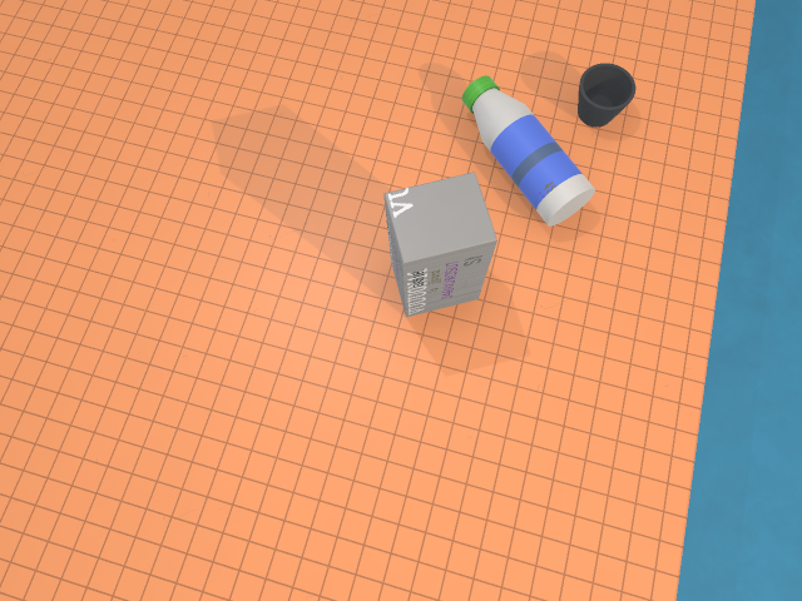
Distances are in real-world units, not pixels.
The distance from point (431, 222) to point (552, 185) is 5.5 inches.
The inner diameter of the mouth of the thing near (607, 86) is 1.6 inches.
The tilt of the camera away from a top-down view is 18°.
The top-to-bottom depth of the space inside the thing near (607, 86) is 1.2 inches.
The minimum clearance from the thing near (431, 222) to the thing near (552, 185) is 2.4 inches.
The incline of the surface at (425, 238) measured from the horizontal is 0°.
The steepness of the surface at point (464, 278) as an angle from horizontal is 90°.
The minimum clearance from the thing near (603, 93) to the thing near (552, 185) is 1.6 inches.
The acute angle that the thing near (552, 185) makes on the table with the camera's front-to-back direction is 28°.
